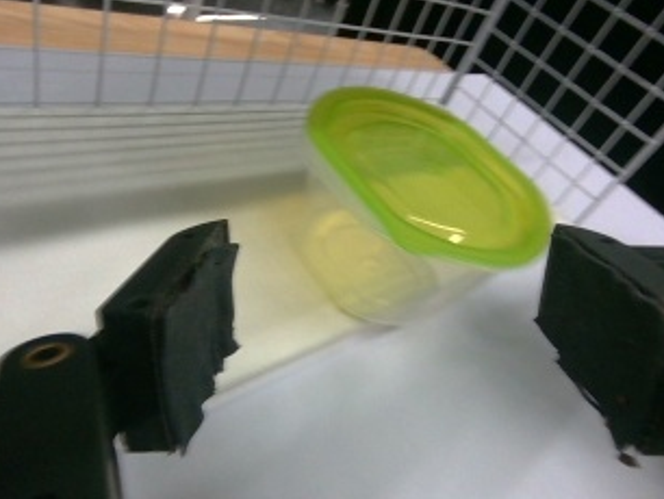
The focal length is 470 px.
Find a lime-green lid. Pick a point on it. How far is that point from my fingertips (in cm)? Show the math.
Where the fingertips would meet: pixel (385, 270), depth ~ 11.4 cm
Lime-green lid: pixel (487, 200), depth ~ 20.5 cm
Forward = object depth - fingertip depth = 20.5 - 11.4 = 9.1 cm
Right of the fingertips ~ 5.2 cm
Down from the fingertips ~ -2.4 cm
Total distance = sqrt(forward**2 + right**2 + down**2) = sqrt(9.1**2 + 5.2**2 + (-2.4)**2) = 10.8 cm
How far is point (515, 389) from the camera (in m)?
0.227
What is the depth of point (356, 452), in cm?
17.2
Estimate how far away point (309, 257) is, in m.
0.213
